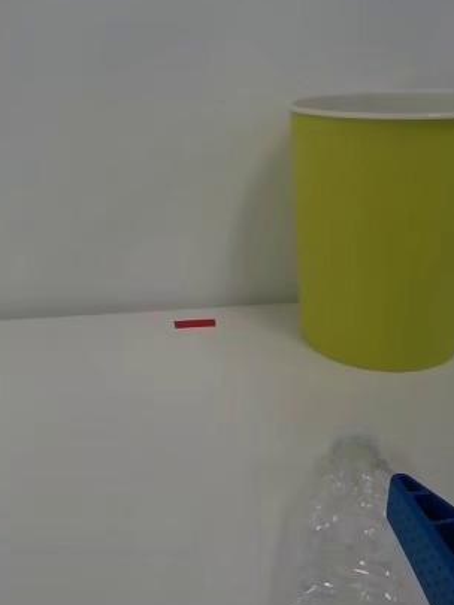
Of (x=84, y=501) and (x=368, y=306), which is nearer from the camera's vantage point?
(x=84, y=501)

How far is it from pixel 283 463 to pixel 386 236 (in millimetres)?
207

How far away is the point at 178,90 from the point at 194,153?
0.06m

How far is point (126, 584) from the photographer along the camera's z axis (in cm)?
32.5

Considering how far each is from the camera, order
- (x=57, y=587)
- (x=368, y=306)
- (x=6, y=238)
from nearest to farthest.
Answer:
1. (x=57, y=587)
2. (x=368, y=306)
3. (x=6, y=238)

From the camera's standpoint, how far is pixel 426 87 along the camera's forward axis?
2.077 ft

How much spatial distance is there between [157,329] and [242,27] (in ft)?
1.03

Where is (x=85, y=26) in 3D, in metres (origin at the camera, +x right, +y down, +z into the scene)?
(-0.135, -0.264, 0.561)

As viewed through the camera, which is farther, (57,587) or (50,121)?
(50,121)

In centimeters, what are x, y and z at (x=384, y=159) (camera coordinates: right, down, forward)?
(12.0, -11.0, 46.8)

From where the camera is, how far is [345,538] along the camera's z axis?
36.0cm

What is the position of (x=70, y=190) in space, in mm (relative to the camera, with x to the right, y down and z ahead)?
(-168, -120, 624)

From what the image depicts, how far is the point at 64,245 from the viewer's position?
648 millimetres

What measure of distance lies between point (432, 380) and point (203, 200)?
0.30 metres

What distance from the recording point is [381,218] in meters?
0.49

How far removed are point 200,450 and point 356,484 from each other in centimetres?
11.7

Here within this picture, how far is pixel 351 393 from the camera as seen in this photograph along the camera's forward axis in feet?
1.74

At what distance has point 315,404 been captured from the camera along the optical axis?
514mm

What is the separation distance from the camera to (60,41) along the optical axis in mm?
564

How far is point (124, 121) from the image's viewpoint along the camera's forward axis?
60.3 cm

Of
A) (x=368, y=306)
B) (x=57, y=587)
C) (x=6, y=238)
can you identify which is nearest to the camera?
(x=57, y=587)

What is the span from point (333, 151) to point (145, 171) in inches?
8.76
